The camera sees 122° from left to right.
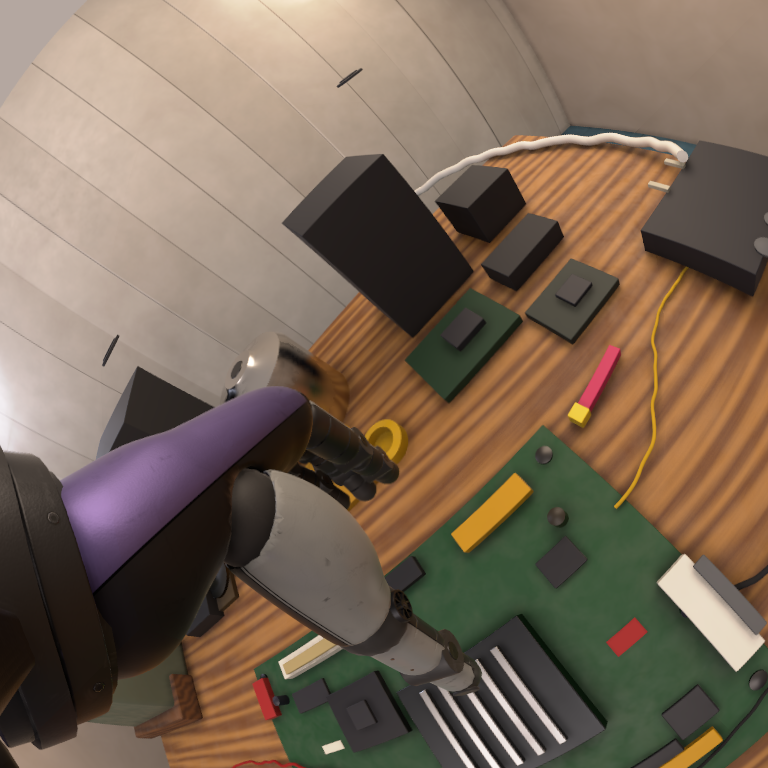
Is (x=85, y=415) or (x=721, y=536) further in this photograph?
(x=85, y=415)

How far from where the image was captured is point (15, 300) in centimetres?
113.1

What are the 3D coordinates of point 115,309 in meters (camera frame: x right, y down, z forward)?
(-1.391, -0.386, 1.477)

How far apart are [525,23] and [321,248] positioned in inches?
96.93

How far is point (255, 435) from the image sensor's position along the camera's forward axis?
0.141 m

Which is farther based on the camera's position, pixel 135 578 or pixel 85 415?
pixel 85 415

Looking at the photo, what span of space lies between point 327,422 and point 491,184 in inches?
29.88

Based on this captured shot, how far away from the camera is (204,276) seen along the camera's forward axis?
1.636 metres

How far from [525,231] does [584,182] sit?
262 mm

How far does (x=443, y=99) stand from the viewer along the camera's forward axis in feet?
5.290

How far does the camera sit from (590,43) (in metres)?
1.197

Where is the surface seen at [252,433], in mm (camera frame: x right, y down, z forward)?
(-54, 20, 140)

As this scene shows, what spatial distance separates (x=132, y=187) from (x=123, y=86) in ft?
1.730

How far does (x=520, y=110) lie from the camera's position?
1.814 m

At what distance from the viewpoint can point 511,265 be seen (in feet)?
2.222

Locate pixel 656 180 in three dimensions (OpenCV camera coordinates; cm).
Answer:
(63.0, -47.1, 56.9)

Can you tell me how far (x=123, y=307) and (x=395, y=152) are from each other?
5.505 feet

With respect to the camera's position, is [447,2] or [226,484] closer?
[226,484]

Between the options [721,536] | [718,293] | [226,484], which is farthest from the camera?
[718,293]

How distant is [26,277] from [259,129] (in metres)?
1.414

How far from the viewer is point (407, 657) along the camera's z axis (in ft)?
0.465

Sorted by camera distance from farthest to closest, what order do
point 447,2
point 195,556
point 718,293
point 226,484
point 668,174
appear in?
point 447,2 > point 668,174 > point 718,293 > point 226,484 > point 195,556

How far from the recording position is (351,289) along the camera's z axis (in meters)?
2.061
